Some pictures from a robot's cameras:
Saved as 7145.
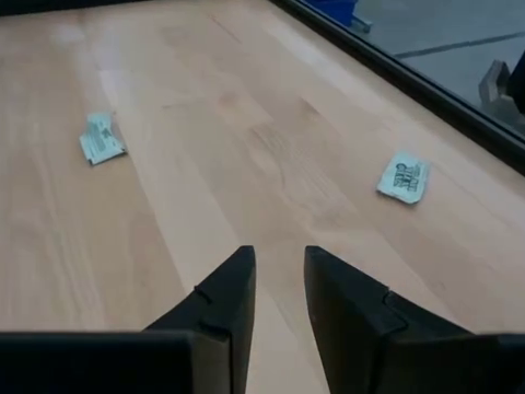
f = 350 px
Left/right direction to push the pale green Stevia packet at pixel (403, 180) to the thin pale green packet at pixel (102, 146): left.
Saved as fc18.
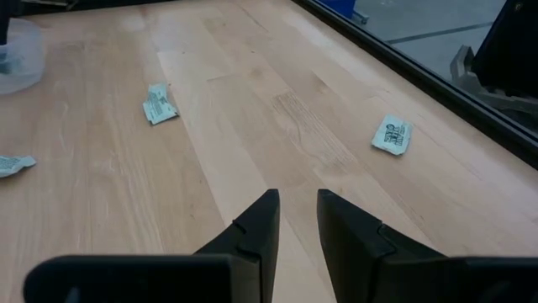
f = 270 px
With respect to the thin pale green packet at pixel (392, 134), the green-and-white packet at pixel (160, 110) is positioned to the left in the frame.
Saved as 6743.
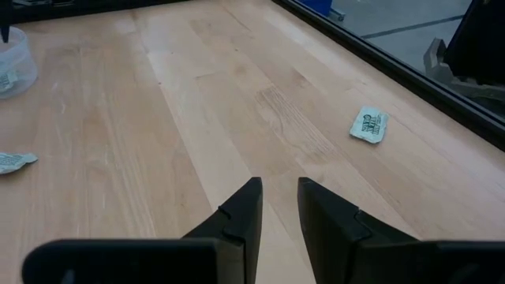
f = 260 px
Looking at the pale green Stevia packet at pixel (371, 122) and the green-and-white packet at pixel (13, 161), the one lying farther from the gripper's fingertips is the green-and-white packet.
